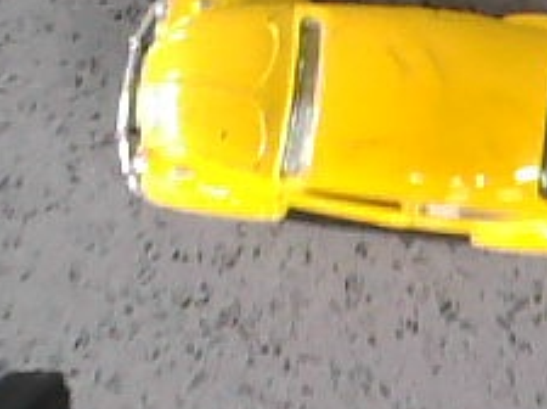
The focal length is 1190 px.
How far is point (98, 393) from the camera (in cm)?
25.5
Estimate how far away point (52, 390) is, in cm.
11.0
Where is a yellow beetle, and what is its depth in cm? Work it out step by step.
Position in the image: (521, 132)
Endpoints: (387, 228), (415, 8)
Size in pixels = √((415 - 387)² + (228 - 8)²) = 222 px
Real size ≈ 4.2 cm
Distance from the camera = focal length × real size / size in pixels = 1190 × 4.2 / 222 = 22.5 cm
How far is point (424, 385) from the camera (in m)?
0.25
